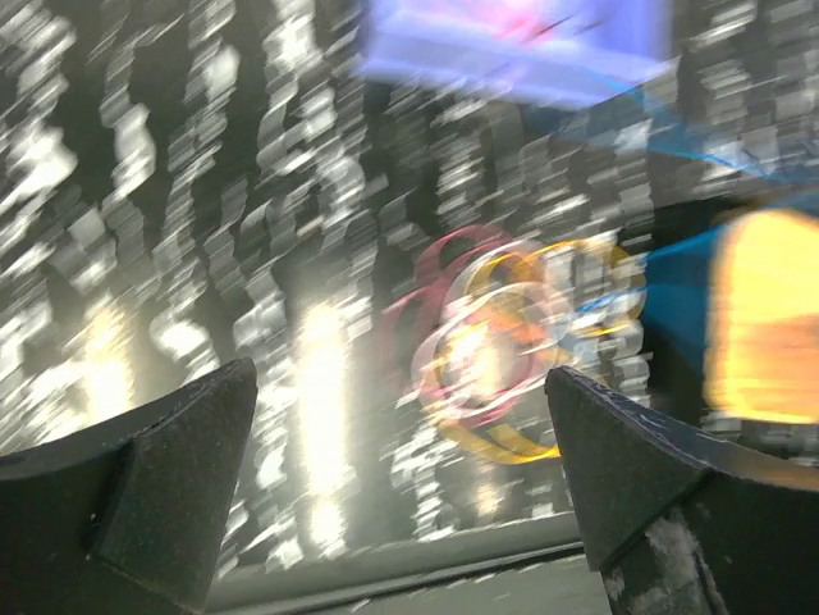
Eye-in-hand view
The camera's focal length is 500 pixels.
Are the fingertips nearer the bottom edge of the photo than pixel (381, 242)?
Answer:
yes
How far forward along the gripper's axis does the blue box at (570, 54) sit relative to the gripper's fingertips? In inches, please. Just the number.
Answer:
11.6
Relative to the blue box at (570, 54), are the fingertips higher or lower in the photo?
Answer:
lower
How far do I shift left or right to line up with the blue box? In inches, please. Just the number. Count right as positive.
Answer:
4.5
